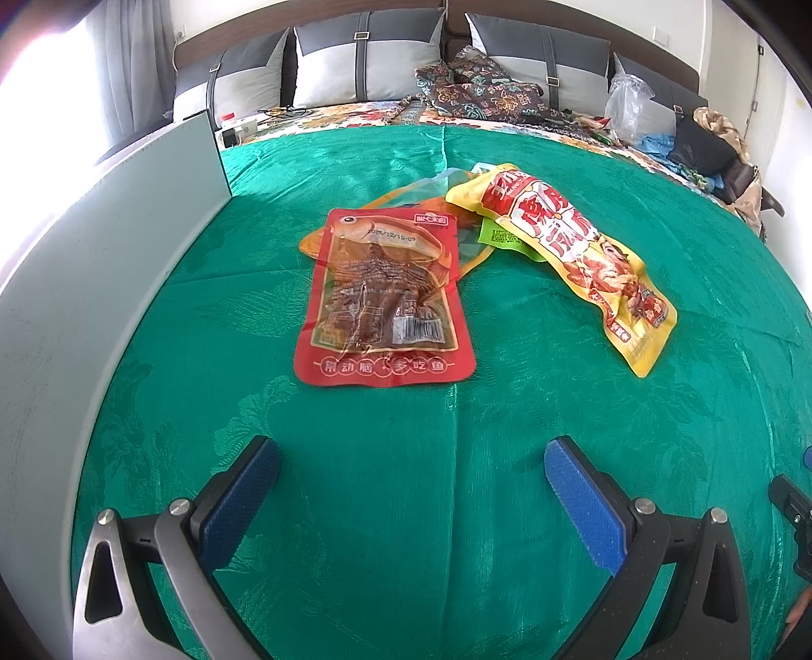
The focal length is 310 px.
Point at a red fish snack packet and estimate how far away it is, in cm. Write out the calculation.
Pixel: (383, 300)
Edge pixels: (309, 299), (458, 295)
Span in the image = sqrt((458 - 309)^2 + (299 - 295)^2) = 149 px
Real span: about 7.1 cm
Distance = focal length * real span / span in the image = 310 * 7.1 / 149 = 14.8 cm
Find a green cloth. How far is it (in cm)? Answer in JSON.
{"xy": [406, 483], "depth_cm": 10.5}
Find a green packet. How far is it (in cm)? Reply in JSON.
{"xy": [500, 237], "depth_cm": 17.3}
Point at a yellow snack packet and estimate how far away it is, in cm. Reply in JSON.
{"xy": [574, 254], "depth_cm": 14.8}
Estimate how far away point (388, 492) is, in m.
0.10
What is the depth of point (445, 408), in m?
0.12
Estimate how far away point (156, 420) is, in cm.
11.5
